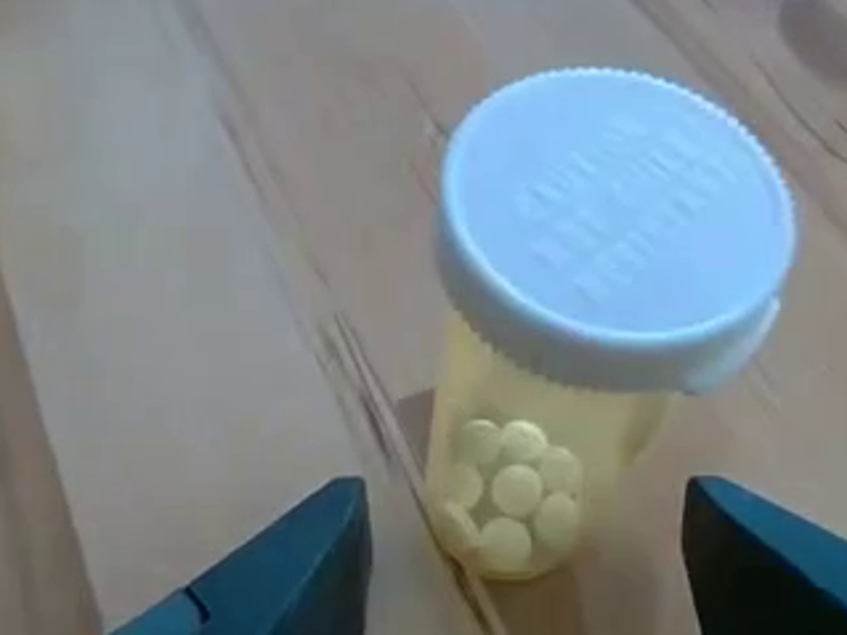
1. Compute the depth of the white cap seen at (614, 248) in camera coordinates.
Roughly 5.8 cm.
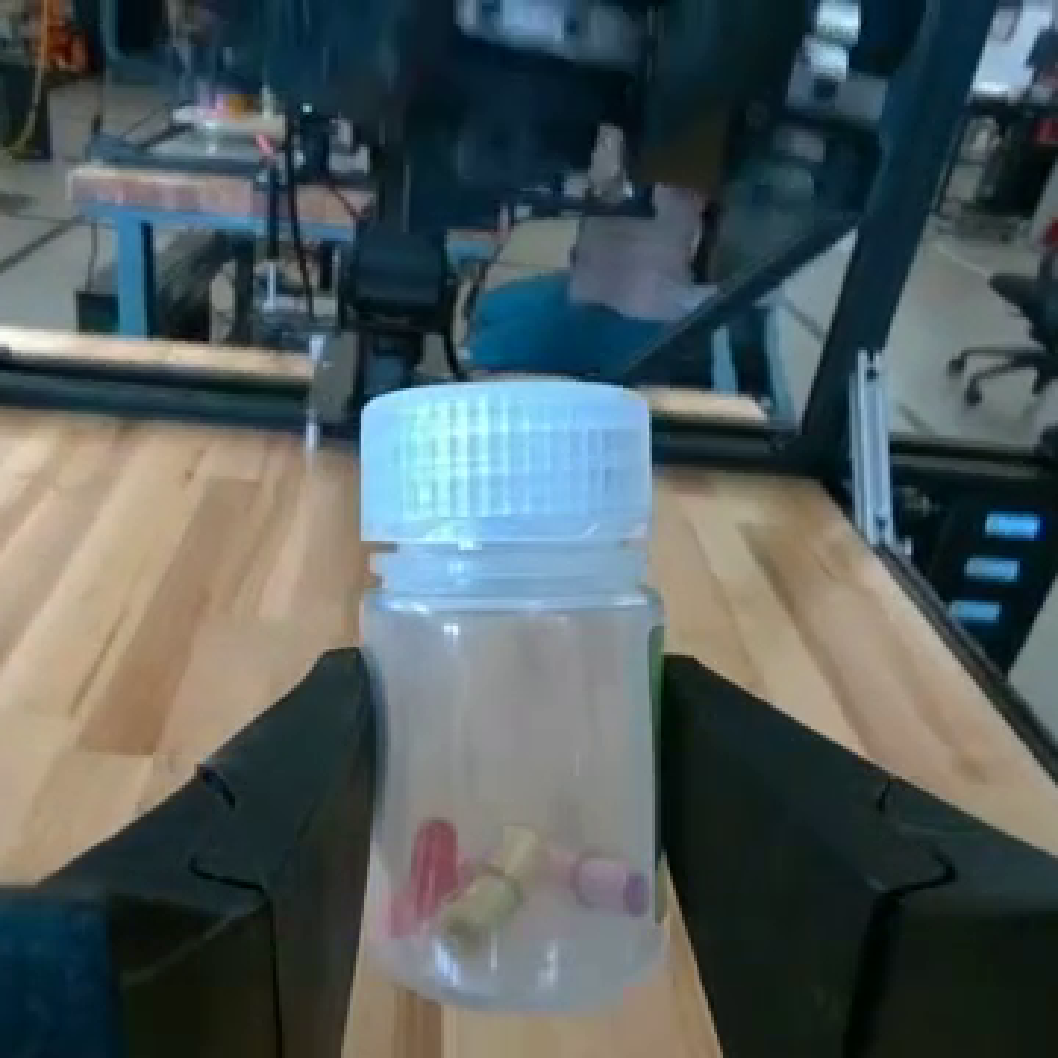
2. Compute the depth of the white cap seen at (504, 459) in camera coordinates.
Roughly 9.6 cm.
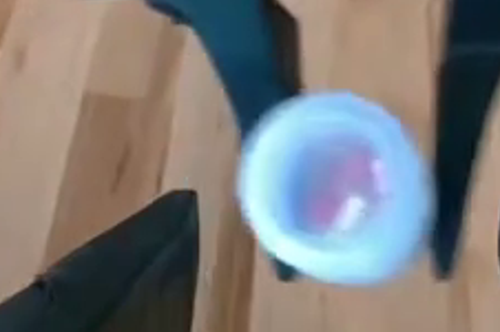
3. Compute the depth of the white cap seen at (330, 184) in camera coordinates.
Roughly 13.3 cm.
